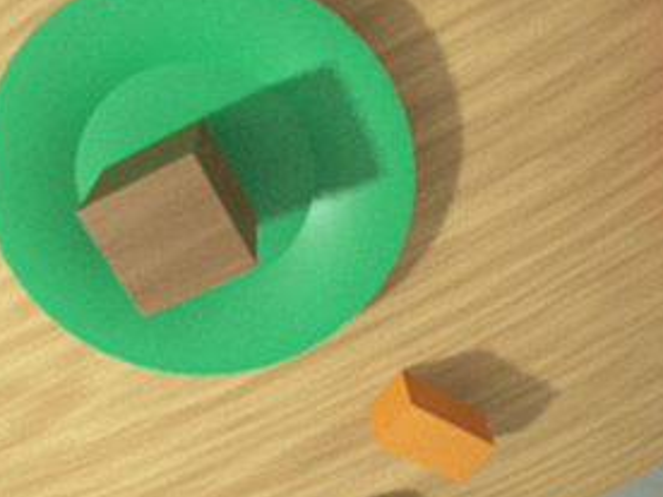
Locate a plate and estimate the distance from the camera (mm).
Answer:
(267,126), 245 mm

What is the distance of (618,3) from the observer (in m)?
0.242

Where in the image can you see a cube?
[171, 219]

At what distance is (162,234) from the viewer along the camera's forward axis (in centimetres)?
21.3

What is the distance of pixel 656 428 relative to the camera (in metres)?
0.338

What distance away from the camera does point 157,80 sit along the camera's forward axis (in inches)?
9.19

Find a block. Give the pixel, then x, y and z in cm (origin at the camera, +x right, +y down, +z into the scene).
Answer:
(428, 426), at (4.3, 7.4, 28.5)
